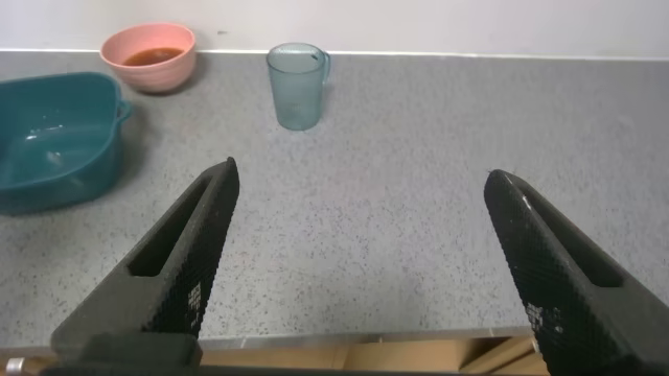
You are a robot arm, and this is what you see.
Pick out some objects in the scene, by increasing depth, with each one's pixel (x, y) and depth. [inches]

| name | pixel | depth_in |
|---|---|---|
| teal plastic basin | [61, 143] | 19.7 |
| clear blue cup | [299, 72] | 20.8 |
| pink bowl | [168, 75] | 21.5 |

